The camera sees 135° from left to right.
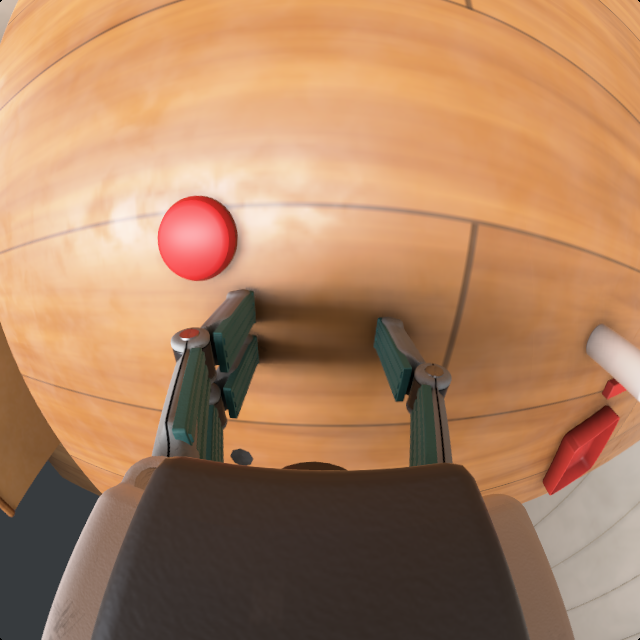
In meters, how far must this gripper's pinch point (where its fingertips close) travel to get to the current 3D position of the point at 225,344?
0.05

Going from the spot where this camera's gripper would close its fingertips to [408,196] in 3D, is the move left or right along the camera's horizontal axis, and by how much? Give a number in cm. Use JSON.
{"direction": "right", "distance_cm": 4.5}

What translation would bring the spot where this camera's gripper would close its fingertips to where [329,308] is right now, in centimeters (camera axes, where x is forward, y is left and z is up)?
(1.0, -0.7, 1.8)

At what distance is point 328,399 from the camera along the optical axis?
16.8 cm

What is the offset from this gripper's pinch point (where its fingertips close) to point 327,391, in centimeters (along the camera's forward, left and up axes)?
(3.3, -0.7, -3.2)

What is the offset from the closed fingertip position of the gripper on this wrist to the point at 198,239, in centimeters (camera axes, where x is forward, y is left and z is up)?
(-1.6, 5.5, 5.0)

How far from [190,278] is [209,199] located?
0.04 metres

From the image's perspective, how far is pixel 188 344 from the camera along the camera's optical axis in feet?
0.28

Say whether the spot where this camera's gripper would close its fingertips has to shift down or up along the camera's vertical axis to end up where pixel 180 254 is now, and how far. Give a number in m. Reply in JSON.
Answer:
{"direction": "up", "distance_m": 0.044}

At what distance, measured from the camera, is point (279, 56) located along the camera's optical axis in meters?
0.09

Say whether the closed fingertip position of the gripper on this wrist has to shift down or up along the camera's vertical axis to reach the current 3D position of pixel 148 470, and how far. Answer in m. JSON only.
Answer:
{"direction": "down", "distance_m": 0.017}

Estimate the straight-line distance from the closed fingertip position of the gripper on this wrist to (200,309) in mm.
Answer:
68

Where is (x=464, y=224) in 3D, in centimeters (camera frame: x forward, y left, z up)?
(12.1, -7.5, 5.0)

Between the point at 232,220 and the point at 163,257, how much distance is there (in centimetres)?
4.1

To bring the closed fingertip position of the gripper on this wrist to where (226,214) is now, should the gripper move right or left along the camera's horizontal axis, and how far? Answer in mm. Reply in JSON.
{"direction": "left", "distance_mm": 42}

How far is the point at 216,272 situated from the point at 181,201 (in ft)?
0.13

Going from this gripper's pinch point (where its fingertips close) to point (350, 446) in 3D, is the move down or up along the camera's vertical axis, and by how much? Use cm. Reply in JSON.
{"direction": "down", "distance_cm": 8.3}

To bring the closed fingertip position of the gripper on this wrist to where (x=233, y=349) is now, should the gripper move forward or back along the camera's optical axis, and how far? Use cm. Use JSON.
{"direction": "back", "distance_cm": 2.4}

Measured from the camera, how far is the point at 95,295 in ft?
0.45

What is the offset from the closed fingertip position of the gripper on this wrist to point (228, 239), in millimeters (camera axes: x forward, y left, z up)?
(-14, 40, 50)
